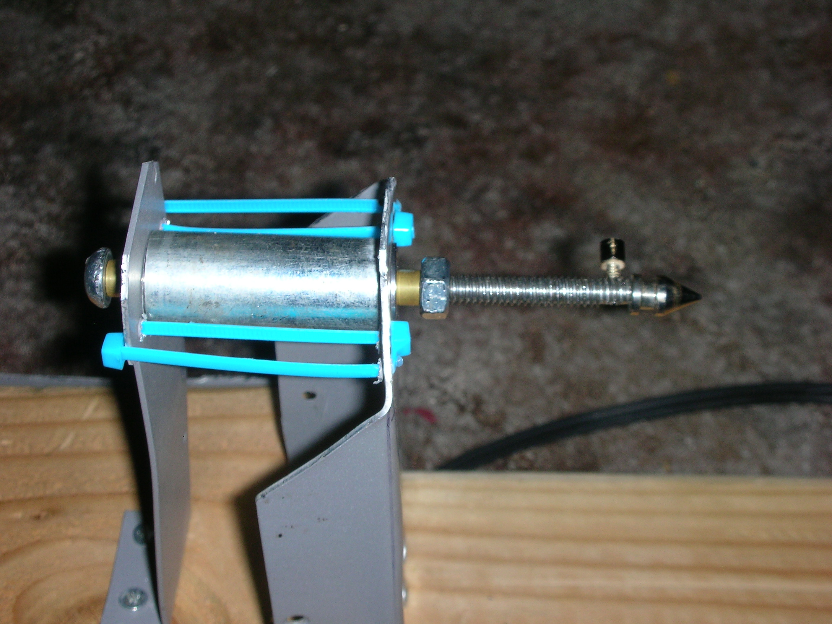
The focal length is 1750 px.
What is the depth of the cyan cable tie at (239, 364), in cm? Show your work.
Edges: (102, 354), (378, 364)
Actual span ≈ 5.0 cm
Apparent span = √((378 − 102)² + (364 − 354)²) = 276 px
Distance from the camera = focal length × actual span ÷ apparent span = 1750 × 5.0 ÷ 276 = 31.7 cm
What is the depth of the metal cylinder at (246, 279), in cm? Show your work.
Edges: (143, 275), (378, 285)
Actual span ≈ 4.5 cm
Apparent span = √((378 − 143)² + (285 − 275)²) = 235 px
Distance from the camera = focal length × actual span ÷ apparent span = 1750 × 4.5 ÷ 235 = 33.5 cm
